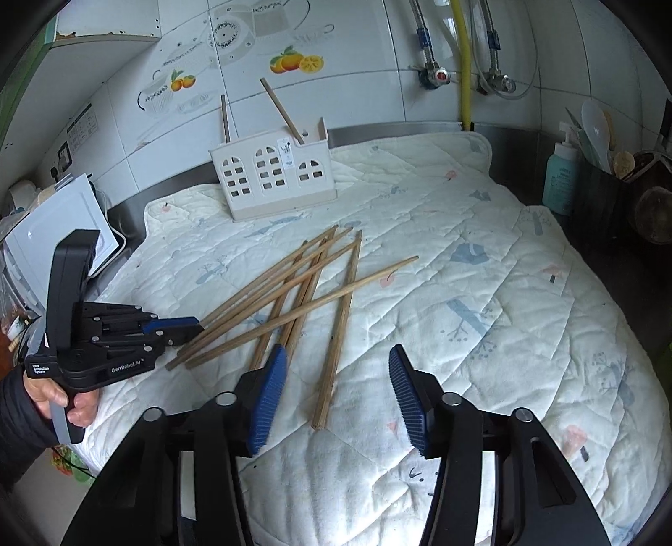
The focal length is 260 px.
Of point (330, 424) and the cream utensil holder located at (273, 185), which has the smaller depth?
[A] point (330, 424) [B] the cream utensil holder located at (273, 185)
A

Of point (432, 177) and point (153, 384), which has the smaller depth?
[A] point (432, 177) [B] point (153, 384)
B

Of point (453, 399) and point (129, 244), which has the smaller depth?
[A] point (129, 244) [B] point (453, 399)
B

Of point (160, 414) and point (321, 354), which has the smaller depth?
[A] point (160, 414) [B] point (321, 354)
A

